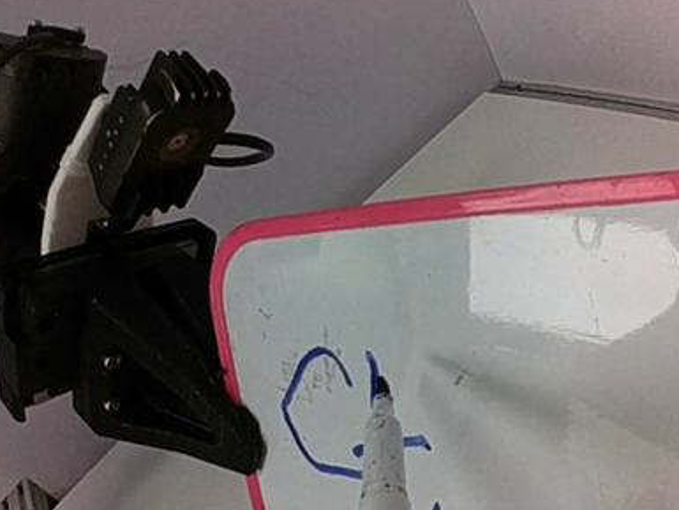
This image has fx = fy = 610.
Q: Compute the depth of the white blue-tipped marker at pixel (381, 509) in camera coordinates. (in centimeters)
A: Approx. 10.5 cm
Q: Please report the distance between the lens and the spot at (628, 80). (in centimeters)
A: Approx. 60.2 cm
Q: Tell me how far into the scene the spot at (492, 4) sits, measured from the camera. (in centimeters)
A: Approx. 69.3 cm
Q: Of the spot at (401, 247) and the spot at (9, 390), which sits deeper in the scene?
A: The spot at (9, 390)
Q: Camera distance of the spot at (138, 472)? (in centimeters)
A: Approx. 54.1 cm
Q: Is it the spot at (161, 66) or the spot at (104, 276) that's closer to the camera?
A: The spot at (161, 66)
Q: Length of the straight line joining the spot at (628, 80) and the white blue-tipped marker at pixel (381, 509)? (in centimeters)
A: Approx. 63.3 cm
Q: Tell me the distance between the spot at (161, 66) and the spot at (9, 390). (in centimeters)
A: Approx. 13.5 cm
